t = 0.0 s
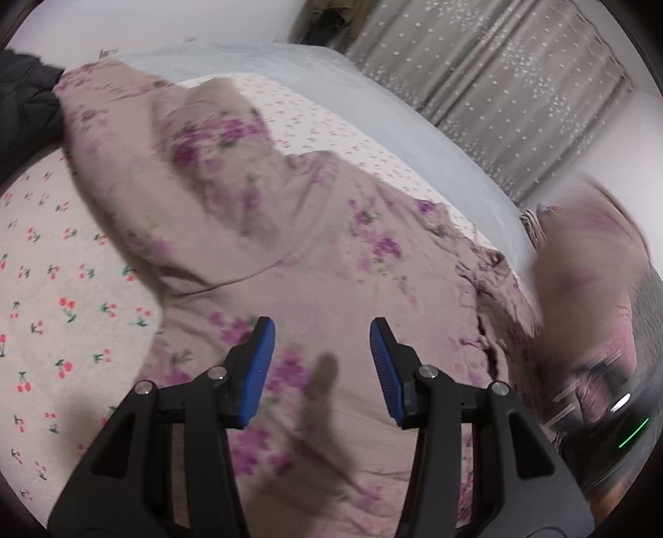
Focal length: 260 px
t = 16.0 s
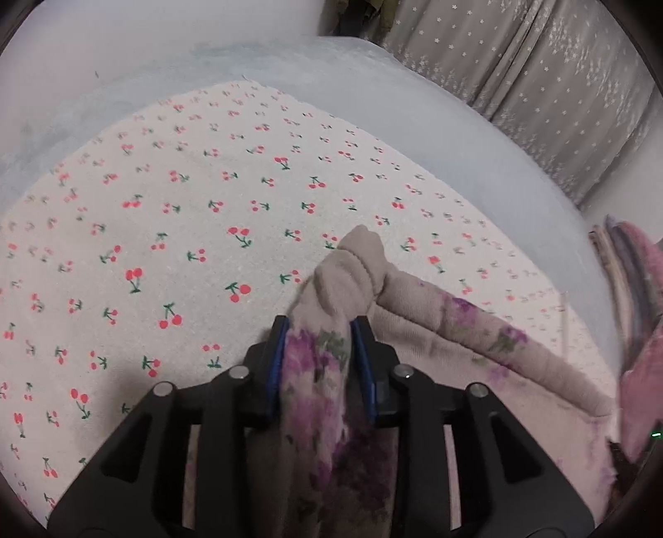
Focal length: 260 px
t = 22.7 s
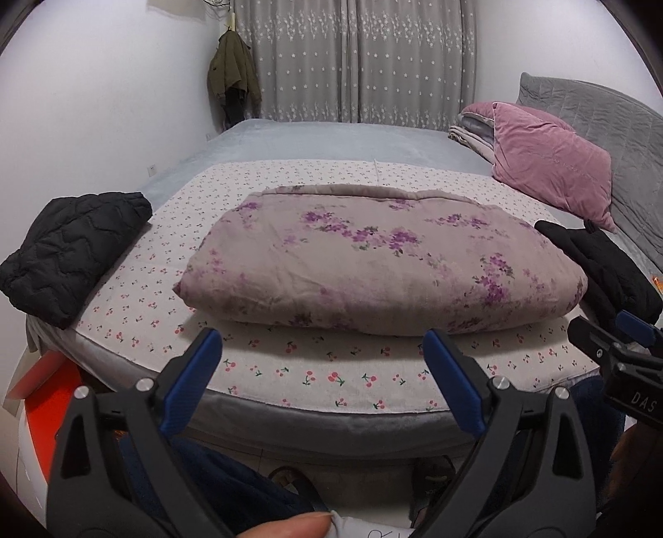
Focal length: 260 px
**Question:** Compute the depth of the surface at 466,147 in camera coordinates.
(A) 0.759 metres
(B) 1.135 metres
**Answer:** B

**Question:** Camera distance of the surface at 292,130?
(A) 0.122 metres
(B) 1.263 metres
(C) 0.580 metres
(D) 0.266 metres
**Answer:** B

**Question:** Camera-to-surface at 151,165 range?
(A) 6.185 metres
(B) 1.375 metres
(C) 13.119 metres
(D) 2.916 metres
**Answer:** B

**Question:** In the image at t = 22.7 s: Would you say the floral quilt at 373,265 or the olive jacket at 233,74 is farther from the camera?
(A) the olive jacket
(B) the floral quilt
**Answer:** A

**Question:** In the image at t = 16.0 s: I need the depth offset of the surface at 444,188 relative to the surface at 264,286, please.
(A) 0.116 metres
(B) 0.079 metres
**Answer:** A

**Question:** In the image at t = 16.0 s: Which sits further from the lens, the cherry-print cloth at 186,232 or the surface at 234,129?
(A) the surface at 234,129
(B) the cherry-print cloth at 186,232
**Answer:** A

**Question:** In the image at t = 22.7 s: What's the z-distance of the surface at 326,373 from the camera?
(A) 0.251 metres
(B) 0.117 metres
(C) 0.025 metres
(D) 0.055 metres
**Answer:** A

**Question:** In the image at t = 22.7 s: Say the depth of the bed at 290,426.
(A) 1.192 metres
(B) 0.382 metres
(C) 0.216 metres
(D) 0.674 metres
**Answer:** C

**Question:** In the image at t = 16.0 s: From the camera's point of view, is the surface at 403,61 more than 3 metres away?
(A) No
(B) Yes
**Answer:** A

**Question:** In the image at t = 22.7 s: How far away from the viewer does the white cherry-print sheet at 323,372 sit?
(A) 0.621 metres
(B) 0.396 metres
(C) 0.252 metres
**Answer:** C

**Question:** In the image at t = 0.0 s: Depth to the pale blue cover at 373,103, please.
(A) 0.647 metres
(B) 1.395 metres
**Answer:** A

